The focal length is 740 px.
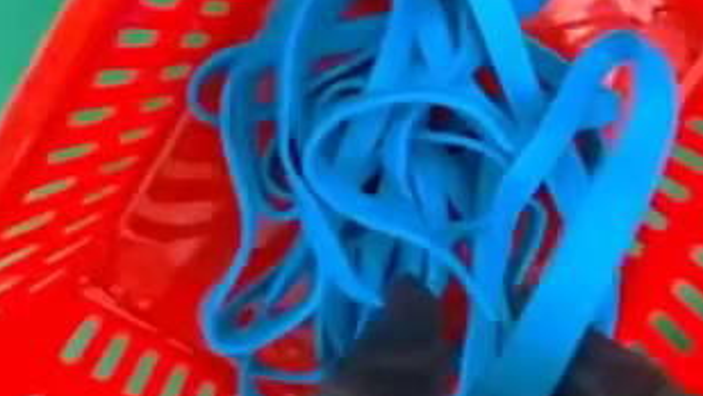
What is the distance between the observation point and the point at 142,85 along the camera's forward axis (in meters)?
0.125

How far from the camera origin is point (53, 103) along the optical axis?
0.329ft

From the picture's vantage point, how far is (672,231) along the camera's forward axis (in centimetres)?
14.0

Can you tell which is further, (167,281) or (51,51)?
(167,281)

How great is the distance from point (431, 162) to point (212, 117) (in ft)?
0.150

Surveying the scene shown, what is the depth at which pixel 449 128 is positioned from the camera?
13.6 centimetres

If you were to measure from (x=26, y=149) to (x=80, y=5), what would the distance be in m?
0.021

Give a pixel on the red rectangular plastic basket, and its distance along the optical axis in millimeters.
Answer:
[162, 26], 116 millimeters

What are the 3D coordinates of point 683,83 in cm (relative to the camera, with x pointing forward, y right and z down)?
(15.1, 7.0, -2.4)

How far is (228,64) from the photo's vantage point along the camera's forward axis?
14.5 centimetres

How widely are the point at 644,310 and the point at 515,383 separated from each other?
0.220 ft

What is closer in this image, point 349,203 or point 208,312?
point 349,203

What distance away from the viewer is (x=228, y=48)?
144 millimetres

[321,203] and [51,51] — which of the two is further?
[321,203]

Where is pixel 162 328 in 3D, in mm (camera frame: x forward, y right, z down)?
(166, -41, 29)

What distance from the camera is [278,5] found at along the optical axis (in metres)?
0.141

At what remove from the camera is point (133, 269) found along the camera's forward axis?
0.534 ft
